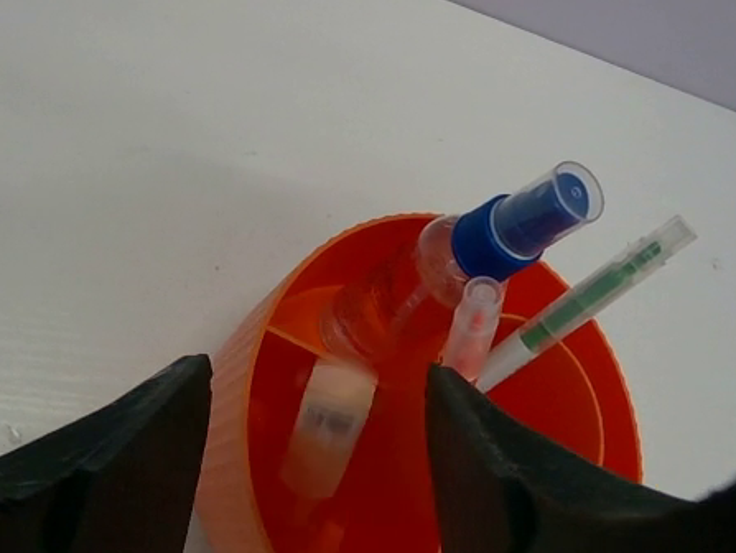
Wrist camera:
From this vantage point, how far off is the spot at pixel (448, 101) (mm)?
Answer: 389 millimeters
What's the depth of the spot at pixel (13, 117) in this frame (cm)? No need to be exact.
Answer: 27 centimeters
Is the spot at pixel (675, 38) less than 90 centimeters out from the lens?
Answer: yes
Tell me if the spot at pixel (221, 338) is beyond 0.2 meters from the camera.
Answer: yes
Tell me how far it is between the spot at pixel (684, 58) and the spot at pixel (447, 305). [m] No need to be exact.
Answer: 0.38 meters
